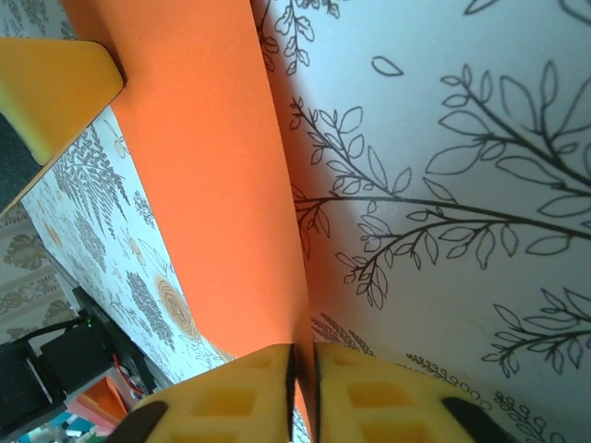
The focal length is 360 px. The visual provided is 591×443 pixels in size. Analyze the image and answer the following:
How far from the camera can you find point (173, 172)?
0.124 meters

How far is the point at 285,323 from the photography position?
106mm

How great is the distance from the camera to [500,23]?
0.044 metres

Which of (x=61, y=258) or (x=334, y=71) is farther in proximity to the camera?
(x=61, y=258)

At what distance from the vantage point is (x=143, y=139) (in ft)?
0.427

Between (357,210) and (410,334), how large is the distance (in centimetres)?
3.0

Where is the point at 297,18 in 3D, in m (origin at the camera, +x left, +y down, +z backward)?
(0.000, -0.036, -0.064)

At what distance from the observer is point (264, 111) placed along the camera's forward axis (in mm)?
78

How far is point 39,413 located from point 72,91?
37.0 cm

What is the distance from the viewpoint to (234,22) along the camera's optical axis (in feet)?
0.241

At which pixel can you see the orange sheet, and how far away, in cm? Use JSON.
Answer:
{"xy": [212, 185], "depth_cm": 10.8}

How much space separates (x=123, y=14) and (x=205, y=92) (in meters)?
0.040

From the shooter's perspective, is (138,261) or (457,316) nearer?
(457,316)

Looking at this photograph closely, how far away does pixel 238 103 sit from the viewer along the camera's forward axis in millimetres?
83

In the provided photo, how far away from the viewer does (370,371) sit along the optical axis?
0.072 meters

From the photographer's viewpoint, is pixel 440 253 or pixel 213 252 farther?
pixel 213 252

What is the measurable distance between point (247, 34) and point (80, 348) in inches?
16.94

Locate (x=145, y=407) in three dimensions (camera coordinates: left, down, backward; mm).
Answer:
(26, 32, -61)
